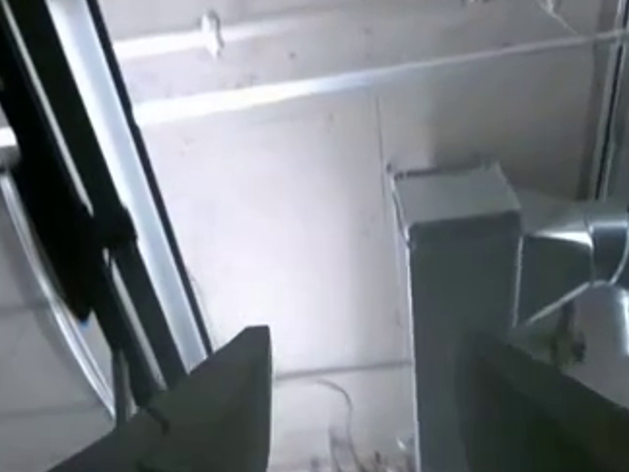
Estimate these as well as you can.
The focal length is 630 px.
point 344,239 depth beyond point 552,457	109.1 cm
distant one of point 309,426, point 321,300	point 309,426
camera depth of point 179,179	107.3 cm
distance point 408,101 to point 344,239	28.3 cm
